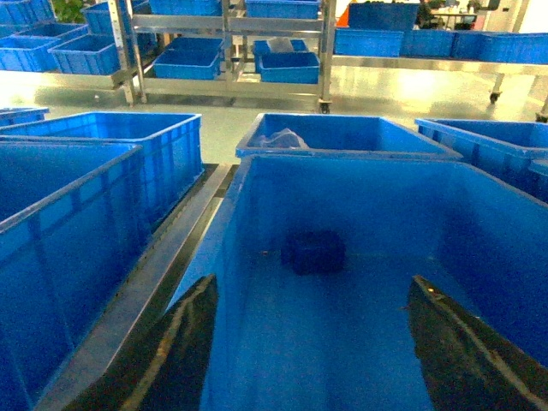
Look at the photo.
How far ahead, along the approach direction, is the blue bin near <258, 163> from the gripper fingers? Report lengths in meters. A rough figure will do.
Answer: 0.39 m
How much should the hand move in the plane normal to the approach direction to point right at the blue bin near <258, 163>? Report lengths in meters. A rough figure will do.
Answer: 0.04 m left, 0.12 m down
